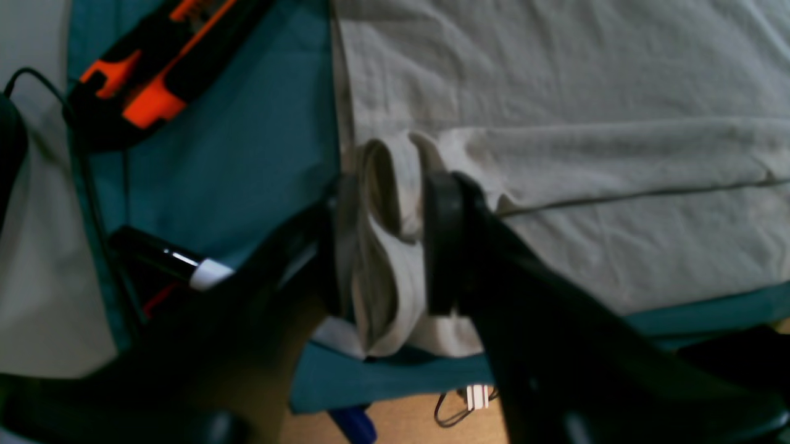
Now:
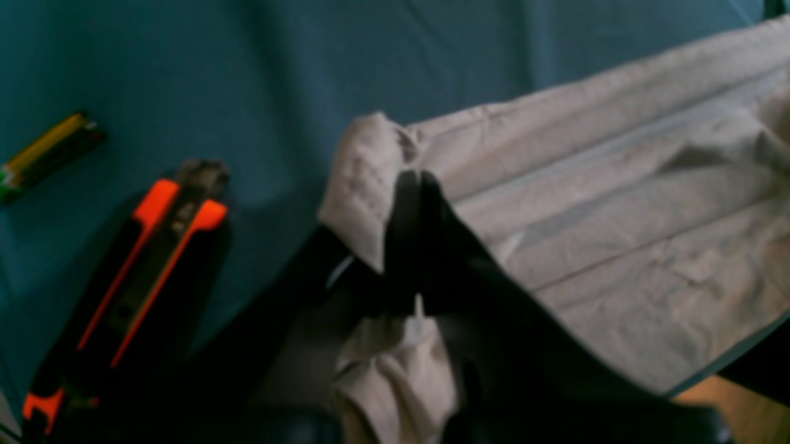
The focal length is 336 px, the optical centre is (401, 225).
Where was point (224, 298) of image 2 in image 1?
[285, 47]
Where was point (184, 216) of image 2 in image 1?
out of view
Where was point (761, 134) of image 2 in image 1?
out of view
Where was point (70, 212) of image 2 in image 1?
out of view
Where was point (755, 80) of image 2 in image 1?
out of view
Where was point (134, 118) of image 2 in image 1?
out of view
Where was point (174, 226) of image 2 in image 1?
out of view
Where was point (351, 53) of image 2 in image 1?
out of view
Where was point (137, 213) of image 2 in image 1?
out of view
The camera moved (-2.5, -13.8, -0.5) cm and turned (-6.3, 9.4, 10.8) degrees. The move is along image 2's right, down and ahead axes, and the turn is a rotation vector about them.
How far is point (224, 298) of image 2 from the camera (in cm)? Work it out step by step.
Same point in image 1: (285, 47)
Lens distortion: small
Corrected for the turn = (285, 47) rotated by (6.3, -9.4, -10.8) degrees = (167, 13)
Parallax in y = 13 - 298 = -285 px
Pixels from centre = 13 - 225 = -212 px
Depth = (focal length * move down - pixels from centre * move ahead) / parallax = (336 * (-13.8) - (-212) * (-0.5)) / (-285) = (-4636.8 - 106) / (-285) = -4742.8 / (-285) = 16.6 cm
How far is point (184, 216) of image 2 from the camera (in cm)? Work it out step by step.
Same point in image 1: out of view, so can't triangulate
Depth ≈ 14.7 cm
